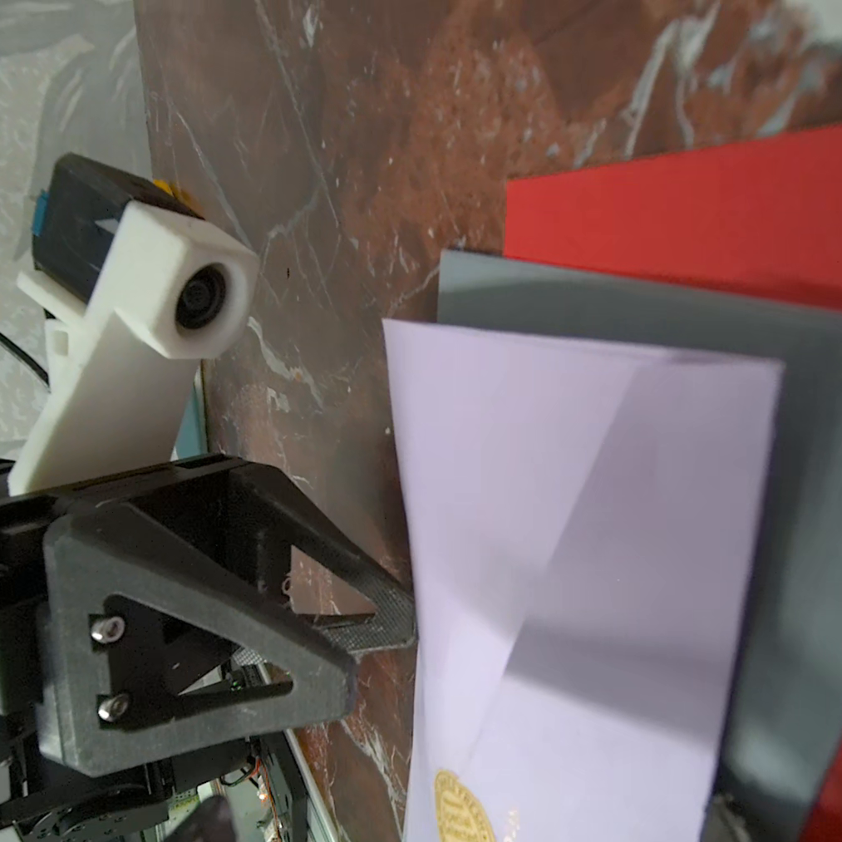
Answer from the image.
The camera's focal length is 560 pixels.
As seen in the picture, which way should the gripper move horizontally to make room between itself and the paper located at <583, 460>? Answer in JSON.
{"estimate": "left"}

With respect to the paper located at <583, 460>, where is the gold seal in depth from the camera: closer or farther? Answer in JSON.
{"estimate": "farther"}

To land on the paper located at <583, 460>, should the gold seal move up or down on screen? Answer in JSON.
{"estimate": "up"}

